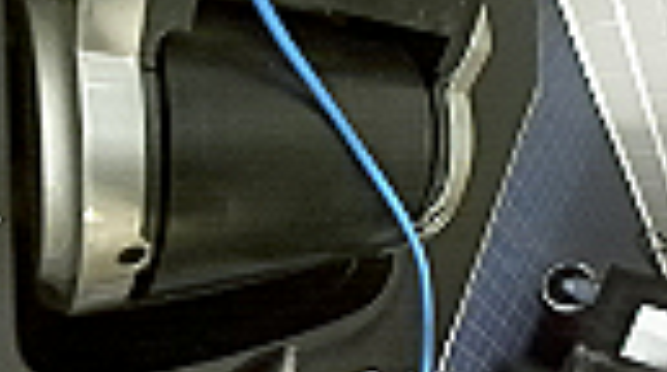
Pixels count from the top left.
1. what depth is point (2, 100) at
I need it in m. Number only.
0.159
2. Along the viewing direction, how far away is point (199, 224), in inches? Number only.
5.9
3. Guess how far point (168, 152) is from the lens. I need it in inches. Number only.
5.4
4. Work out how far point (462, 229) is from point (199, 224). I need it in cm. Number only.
27.7
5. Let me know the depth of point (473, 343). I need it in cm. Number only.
98.0
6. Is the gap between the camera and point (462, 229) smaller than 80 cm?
Yep
